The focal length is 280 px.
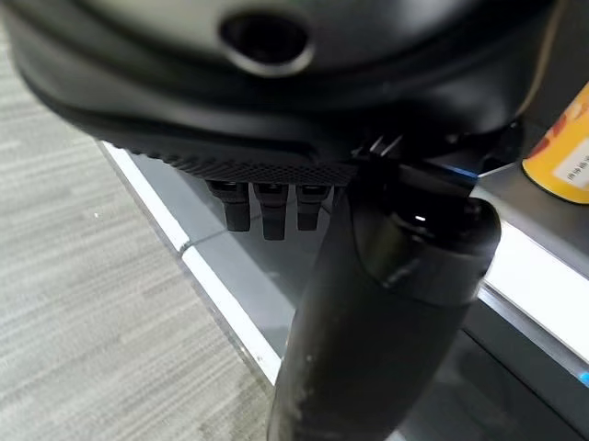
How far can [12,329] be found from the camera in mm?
568

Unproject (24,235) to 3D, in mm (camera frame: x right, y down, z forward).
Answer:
(-689, 11, 672)

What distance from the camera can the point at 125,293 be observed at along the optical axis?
647 millimetres

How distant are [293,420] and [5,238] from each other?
0.917 meters

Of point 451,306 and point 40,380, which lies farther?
point 40,380

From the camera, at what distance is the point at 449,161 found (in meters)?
0.061

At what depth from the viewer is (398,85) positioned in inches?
1.92

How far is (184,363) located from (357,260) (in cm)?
66.4

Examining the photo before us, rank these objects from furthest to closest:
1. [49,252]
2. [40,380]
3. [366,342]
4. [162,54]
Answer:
[49,252] > [40,380] > [366,342] > [162,54]

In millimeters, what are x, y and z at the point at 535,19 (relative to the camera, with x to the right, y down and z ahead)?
(33, -30, 39)

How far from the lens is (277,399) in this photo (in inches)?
4.12

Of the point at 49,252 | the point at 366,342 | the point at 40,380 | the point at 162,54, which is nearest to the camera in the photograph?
the point at 162,54

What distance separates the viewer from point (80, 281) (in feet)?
2.107

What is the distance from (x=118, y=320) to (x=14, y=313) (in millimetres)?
209

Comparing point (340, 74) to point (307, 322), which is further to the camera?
point (307, 322)

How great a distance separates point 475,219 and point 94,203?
0.912m

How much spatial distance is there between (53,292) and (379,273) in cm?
81.8

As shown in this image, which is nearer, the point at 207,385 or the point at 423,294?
the point at 423,294

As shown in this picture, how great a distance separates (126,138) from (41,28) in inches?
0.88

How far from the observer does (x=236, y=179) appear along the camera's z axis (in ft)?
0.273

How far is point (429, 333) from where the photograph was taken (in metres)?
0.066

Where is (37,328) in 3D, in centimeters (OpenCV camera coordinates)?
(-56.7, 20.4, 57.9)

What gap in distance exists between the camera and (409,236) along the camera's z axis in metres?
0.056
